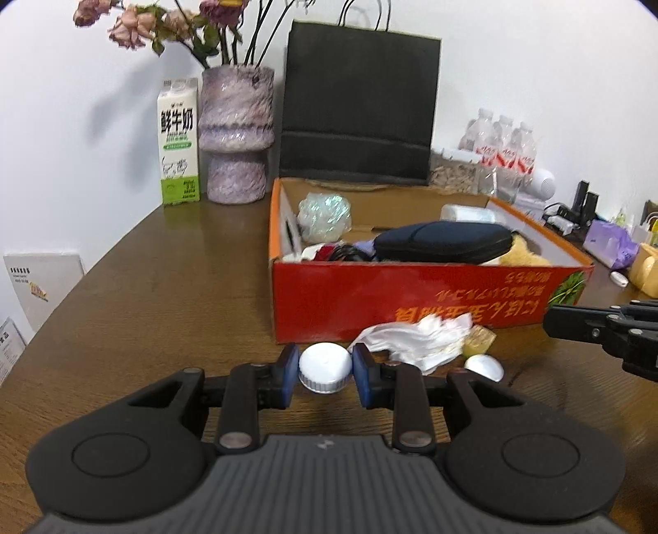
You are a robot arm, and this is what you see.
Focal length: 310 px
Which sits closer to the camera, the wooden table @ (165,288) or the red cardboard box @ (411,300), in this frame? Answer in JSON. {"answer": "red cardboard box"}
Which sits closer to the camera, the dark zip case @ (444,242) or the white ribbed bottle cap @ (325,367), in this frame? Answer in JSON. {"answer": "white ribbed bottle cap"}
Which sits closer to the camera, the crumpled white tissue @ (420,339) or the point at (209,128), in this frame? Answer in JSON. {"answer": "crumpled white tissue @ (420,339)"}
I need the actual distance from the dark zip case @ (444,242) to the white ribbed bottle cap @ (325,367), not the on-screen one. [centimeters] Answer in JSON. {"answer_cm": 14.3}
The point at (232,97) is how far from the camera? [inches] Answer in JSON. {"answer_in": 16.1}
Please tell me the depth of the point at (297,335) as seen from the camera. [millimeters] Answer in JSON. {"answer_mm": 222}
